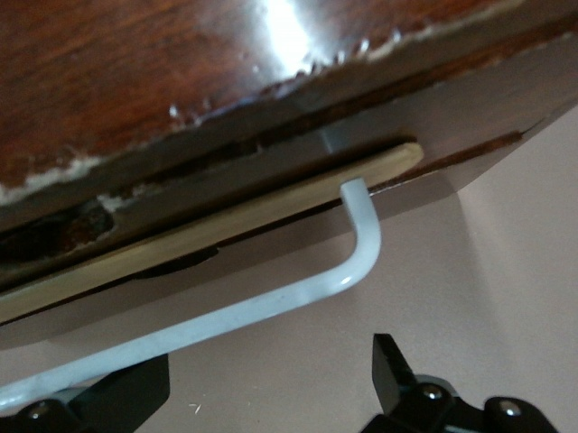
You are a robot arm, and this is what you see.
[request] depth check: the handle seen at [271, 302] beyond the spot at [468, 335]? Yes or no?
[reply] no
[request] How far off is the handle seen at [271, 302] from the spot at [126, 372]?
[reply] approx 2.2 in
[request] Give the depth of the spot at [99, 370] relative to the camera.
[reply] The camera is 4.3 in from the spot at [99, 370].
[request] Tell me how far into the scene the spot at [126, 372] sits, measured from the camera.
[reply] Estimated at 4.6 in.
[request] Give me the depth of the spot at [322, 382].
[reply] Close to 9.9 in.
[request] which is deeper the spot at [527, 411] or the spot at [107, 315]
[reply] Farther: the spot at [107, 315]
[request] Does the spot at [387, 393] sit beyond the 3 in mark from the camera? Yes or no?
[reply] yes
